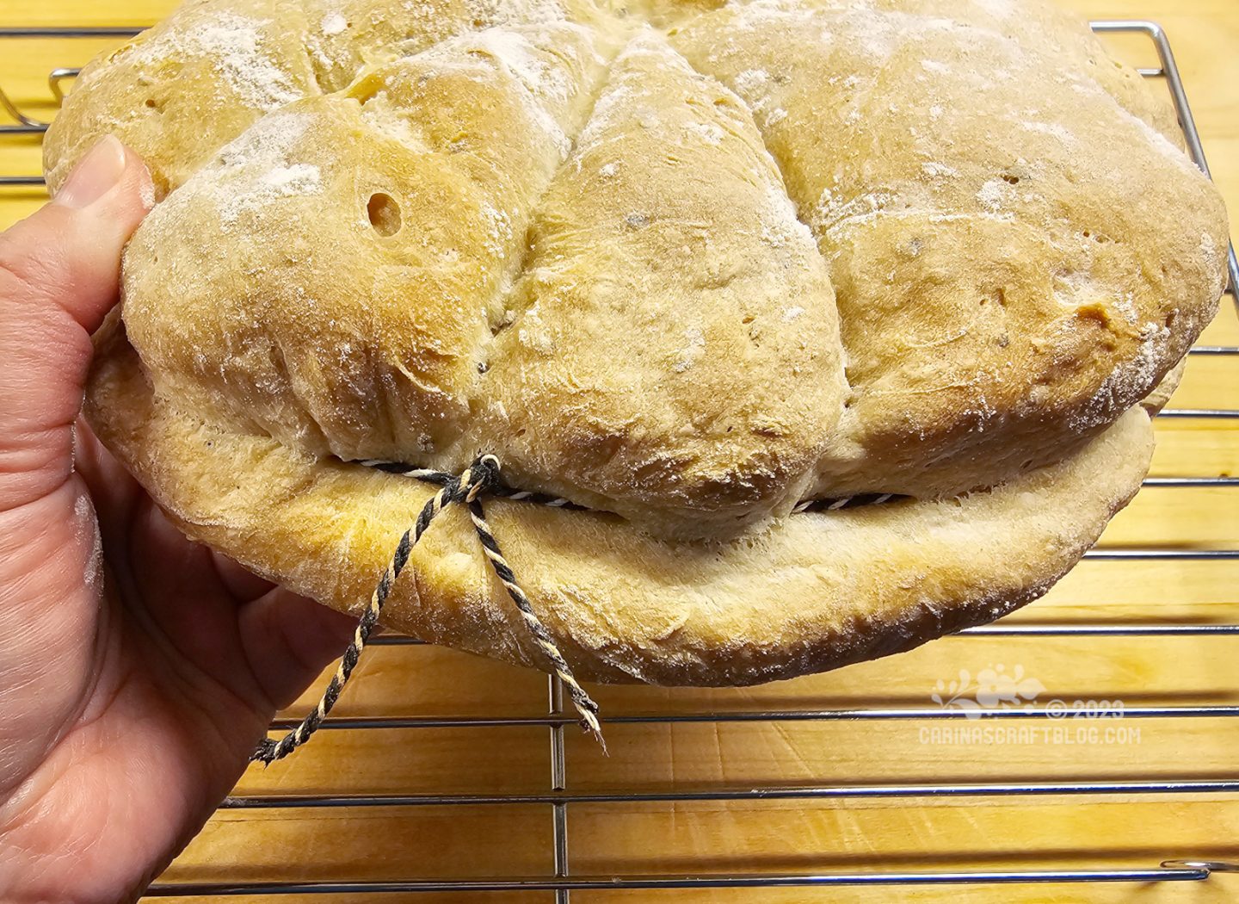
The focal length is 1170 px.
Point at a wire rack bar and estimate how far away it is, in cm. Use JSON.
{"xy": [704, 879], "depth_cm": 29.9}
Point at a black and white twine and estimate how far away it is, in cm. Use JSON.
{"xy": [503, 569], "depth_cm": 21.8}
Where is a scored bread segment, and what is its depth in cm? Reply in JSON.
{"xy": [667, 315], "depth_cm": 21.1}
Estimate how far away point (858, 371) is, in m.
0.223
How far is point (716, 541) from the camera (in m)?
0.226
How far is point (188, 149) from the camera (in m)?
0.238
